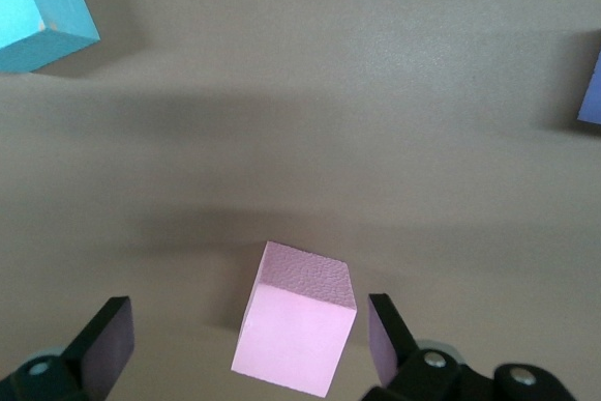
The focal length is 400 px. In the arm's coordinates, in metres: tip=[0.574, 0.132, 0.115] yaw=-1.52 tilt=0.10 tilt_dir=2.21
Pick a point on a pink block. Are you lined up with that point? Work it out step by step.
Pink block: at (299, 317)
Going straight down, the gripper lands at: (274, 209)
Error right in the picture ≈ 0.018 m
Error up in the picture ≈ -0.046 m
Picture right, in the arm's axes = (cos(yaw), sin(yaw)) = (cos(-1.52), sin(-1.52)) = (0.051, -0.999)
Picture up, in the arm's axes = (-sin(yaw), cos(yaw)) = (0.999, 0.051)
Move = error right · picture right + error up · picture up = 0.018 · (0.051, -0.999) + (-0.046) · (0.999, 0.051) = (-0.045, -0.020) m
Target = tip + move = (0.574, 0.132) + (-0.045, -0.020) = (0.529, 0.112) m
Length of the move = √((-0.045)² + (-0.020)²) = 0.049 m
Lined up (within 0.02 m)? 0.049 ≥ 0.02, so no
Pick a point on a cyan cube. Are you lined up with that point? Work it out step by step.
Cyan cube: at (17, 12)
Going straight down, the gripper lands at: (274, 209)
Error right in the picture ≈ -0.131 m
Error up in the picture ≈ 0.126 m
Picture right, in the arm's axes = (cos(yaw), sin(yaw)) = (cos(-1.52), sin(-1.52)) = (0.051, -0.999)
Picture up, in the arm's axes = (-sin(yaw), cos(yaw)) = (0.999, 0.051)
Move = error right · picture right + error up · picture up = -0.131 · (0.051, -0.999) + 0.126 · (0.999, 0.051) = (0.119, 0.137) m
Target = tip + move = (0.574, 0.132) + (0.119, 0.137) = (0.693, 0.269) m
Length of the move = √(0.119² + 0.137²) = 0.181 m
Lined up (within 0.02 m)? 0.181 ≥ 0.02, so no
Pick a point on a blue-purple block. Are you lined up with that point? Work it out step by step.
Blue-purple block: at (591, 108)
Going straight down, the gripper lands at: (274, 209)
Error right in the picture ≈ 0.199 m
Error up in the picture ≈ 0.071 m
Picture right, in the arm's axes = (cos(yaw), sin(yaw)) = (cos(-1.52), sin(-1.52)) = (0.051, -0.999)
Picture up, in the arm's axes = (-sin(yaw), cos(yaw)) = (0.999, 0.051)
Move = error right · picture right + error up · picture up = 0.199 · (0.051, -0.999) + 0.071 · (0.999, 0.051) = (0.081, -0.195) m
Target = tip + move = (0.574, 0.132) + (0.081, -0.195) = (0.655, -0.063) m
Length of the move = √(0.081² + (-0.195)²) = 0.211 m
Lined up (within 0.02 m)? 0.211 ≥ 0.02, so no
